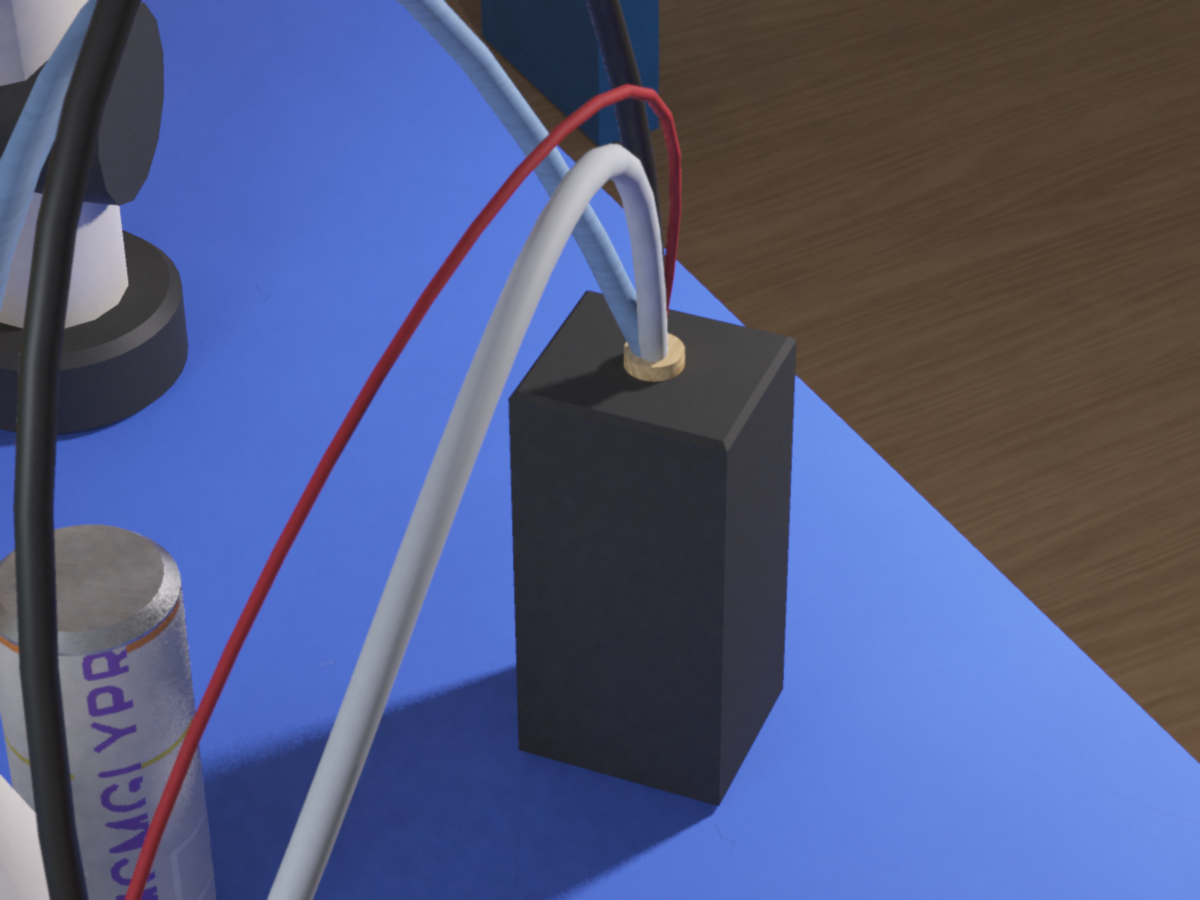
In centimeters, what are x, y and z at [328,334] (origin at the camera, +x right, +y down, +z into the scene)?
(-10.0, -4.2, 118.8)

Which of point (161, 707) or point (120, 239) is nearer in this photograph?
point (161, 707)

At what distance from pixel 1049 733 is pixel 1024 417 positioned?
1173 millimetres

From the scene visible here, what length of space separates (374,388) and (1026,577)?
140.6 centimetres

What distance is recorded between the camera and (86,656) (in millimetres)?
855

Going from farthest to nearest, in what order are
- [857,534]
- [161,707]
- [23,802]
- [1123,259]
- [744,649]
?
[1123,259], [857,534], [744,649], [161,707], [23,802]

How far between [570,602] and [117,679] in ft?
0.516

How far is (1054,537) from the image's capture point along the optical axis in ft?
6.809

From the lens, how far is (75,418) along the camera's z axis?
113.4cm

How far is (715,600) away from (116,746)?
0.180 metres

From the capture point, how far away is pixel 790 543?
1092 mm

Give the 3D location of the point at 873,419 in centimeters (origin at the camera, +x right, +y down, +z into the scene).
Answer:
(18.4, -2.0, 217.5)

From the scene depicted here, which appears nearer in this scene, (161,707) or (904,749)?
(161,707)

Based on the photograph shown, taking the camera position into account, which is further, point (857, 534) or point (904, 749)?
point (857, 534)

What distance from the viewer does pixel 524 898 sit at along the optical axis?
0.962m

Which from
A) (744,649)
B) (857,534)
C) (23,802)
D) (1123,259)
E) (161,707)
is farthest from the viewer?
(1123,259)

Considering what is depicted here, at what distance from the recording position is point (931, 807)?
0.991 m

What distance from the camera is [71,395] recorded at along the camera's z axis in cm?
112.7

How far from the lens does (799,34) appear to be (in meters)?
2.573

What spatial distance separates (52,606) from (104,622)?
21.0 centimetres

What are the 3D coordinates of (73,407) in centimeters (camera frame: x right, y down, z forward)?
(-18.4, -1.5, 113.1)

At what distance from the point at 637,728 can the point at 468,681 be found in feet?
0.253

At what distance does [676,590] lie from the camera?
3.096 ft
